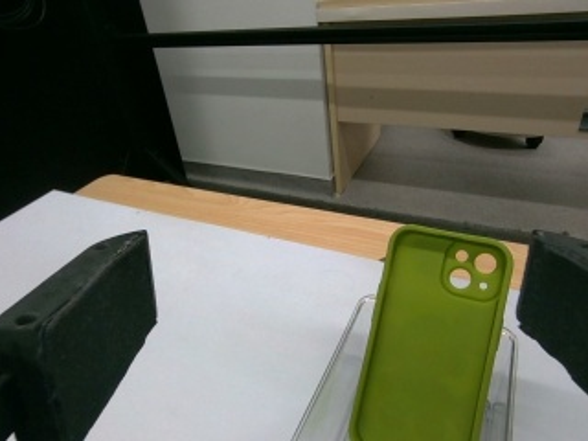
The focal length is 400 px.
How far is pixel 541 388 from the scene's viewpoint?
0.280 metres

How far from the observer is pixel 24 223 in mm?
570

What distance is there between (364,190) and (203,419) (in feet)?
4.857

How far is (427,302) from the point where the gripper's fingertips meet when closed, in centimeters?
16.9

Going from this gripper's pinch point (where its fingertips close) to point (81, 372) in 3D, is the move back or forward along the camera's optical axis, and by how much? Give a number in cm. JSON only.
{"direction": "back", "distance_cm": 4.5}

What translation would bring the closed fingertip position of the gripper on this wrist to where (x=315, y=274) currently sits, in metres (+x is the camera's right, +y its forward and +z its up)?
(0.011, 0.296, -0.049)

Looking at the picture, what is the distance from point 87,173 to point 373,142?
1.284 metres

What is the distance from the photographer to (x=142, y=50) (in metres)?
1.378

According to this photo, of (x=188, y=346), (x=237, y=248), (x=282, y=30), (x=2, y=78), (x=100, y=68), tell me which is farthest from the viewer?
(x=100, y=68)

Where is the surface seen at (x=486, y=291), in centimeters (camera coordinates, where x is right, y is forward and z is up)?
(11.9, 24.5, -4.4)

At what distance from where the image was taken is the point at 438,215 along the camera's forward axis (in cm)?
149.6

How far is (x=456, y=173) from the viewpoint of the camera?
172.0 centimetres

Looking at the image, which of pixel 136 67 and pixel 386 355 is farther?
pixel 136 67

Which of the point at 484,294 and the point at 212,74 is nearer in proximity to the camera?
the point at 484,294

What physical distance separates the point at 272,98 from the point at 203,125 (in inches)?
15.58

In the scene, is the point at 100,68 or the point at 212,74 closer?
the point at 100,68

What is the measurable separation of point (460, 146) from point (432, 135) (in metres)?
0.181

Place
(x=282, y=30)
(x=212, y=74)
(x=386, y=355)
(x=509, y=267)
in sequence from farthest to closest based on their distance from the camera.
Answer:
(x=212, y=74) > (x=282, y=30) > (x=386, y=355) > (x=509, y=267)

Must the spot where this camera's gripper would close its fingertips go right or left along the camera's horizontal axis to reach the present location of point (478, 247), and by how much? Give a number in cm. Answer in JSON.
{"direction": "right", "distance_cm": 10.6}

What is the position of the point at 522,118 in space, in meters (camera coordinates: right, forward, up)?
(0.712, 1.221, 0.317)

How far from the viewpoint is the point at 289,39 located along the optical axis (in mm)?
1065

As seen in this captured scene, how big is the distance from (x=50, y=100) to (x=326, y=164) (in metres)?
1.006

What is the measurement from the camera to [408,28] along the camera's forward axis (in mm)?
932

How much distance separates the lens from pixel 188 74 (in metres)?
1.648

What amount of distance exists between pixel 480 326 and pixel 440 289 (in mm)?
32

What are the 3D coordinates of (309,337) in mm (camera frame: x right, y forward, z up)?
(14, 345, -101)

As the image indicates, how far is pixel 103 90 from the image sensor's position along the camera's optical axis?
1451mm
